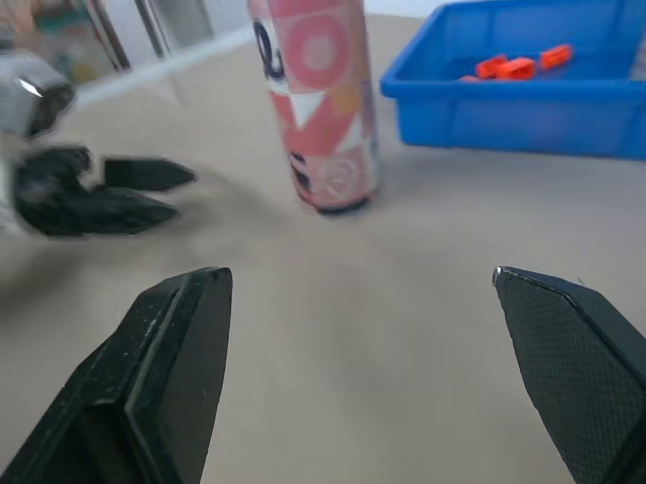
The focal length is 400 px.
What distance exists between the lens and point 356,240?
27.3 cm

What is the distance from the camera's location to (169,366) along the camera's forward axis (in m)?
0.059

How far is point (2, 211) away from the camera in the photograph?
24.1 centimetres

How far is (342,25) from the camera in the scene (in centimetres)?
21.9

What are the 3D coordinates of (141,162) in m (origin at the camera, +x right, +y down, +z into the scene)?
(-0.137, -0.061, 0.294)

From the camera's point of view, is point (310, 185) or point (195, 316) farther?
point (310, 185)

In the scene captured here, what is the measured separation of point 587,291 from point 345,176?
0.211 meters

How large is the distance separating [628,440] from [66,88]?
1.013 feet

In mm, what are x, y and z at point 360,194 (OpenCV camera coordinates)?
(26, -36, 283)

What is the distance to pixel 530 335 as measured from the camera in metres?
0.084

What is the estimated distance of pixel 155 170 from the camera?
11.66 inches

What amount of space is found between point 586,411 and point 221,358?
70mm

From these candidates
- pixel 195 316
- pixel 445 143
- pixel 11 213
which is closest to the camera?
pixel 195 316

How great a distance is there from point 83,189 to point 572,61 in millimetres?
487

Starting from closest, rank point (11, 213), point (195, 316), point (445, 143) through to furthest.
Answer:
point (195, 316) < point (11, 213) < point (445, 143)

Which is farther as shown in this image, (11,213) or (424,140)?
(424,140)

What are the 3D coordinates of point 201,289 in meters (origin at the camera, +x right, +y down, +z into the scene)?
(-0.023, 0.009, 0.075)

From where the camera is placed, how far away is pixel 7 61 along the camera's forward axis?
23.3 cm

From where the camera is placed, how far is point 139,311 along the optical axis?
0.223 feet

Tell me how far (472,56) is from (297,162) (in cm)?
32.1

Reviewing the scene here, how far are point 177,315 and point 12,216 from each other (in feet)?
0.811

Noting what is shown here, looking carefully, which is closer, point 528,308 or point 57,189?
point 528,308

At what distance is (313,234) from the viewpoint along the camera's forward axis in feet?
0.939
